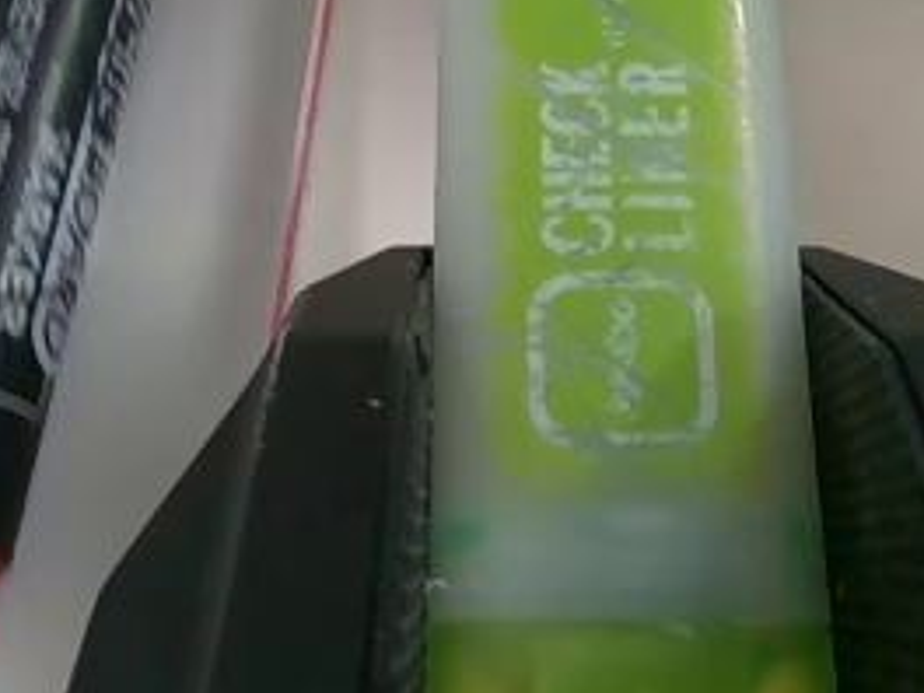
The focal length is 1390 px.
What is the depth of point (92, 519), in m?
0.143
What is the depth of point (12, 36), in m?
0.146
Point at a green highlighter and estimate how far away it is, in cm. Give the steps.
Location: (607, 236)
Edges: (439, 343), (803, 343)
Size in the image = 803 - 439 = 364 px
Physical size: about 2.3 cm
Distance = focal length * physical size / size in the image = 1390 * 2.3 / 364 = 8.8 cm
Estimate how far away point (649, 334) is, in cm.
8.7
